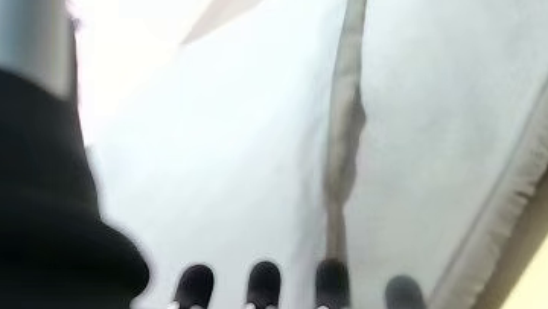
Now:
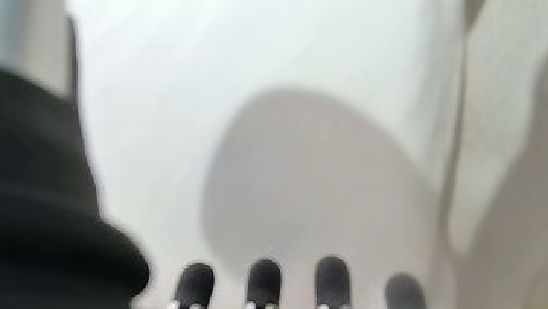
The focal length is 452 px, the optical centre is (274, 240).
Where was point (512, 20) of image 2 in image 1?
[390, 212]
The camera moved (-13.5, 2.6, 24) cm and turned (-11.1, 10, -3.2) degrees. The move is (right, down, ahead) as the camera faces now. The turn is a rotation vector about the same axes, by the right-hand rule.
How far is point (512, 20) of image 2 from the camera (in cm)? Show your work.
Match in image 1: (390, 212)
Lens distortion: small
Without the rotation = (390, 212) rotated by (11.1, -10, 3.2) degrees = (315, 128)
Shift in x = 315 - 512 = -197 px
Pixels from centre = 315 - 274 = 41 px
Depth = (focal length * move right - pixels from centre * move ahead) / shift = (452 * (-13.5) - 41 * 24) / (-197) = (-6102 - 984) / (-197) = -7086 / (-197) = 36.0 cm
